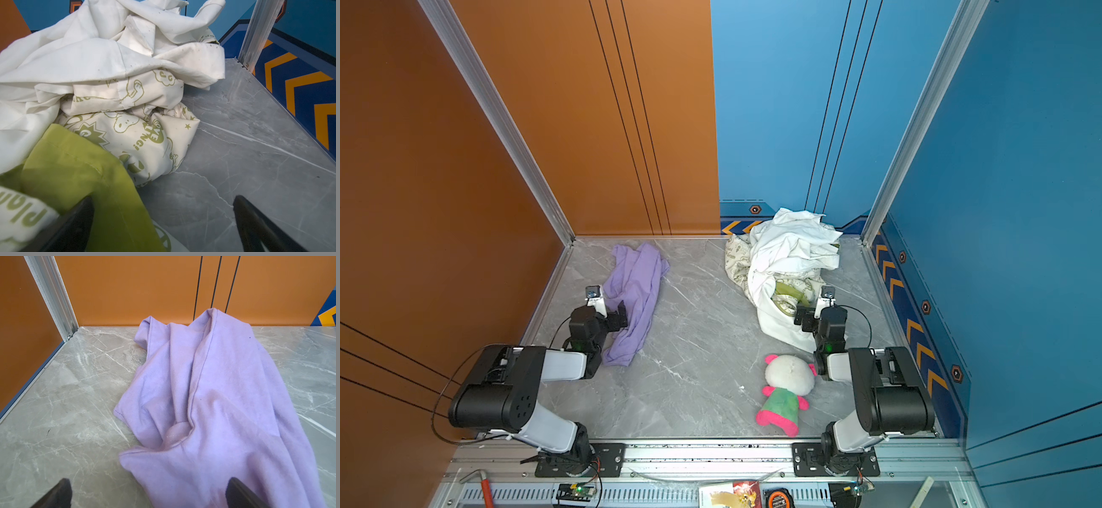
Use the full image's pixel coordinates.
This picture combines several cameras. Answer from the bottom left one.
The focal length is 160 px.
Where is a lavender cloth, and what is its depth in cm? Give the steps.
Location: (211, 404)
Edges: (121, 465), (296, 413)
Size in the image = sqrt((296 - 121)**2 + (465 - 413)**2) = 183 px
Real size ~ 17.8 cm
Depth = focal length * real size / size in the image = 160 * 17.8 / 183 = 15.6 cm
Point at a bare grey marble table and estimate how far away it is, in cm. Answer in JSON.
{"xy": [26, 416], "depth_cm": 23.2}
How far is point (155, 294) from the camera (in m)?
0.382
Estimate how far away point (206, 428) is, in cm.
15.0
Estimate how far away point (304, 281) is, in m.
0.330
